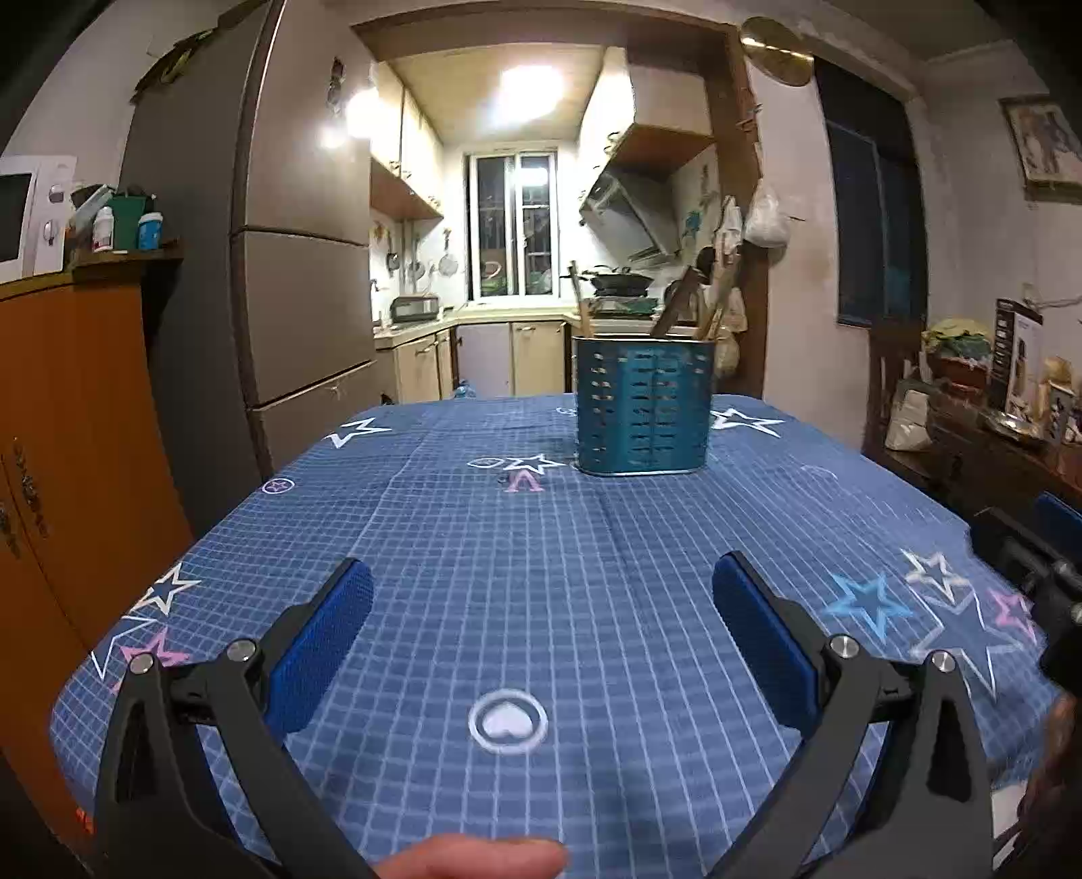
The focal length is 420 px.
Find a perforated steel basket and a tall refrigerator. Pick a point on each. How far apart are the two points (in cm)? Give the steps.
Perforated steel basket: at (644, 392), depth ~ 40.3 cm
Tall refrigerator: at (261, 352), depth ~ 64.8 cm
Gap in the image plane ~ 65.4 cm
Depth gap = 64.8 - 40.3 = 24.5 cm
Distance = sqrt(gap in the image plane**2 + depth gap**2) = sqrt(65.4**2 + 24.5**2) = 69.8 cm
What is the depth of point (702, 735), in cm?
14.6
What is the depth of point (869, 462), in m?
0.424
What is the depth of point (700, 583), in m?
0.255
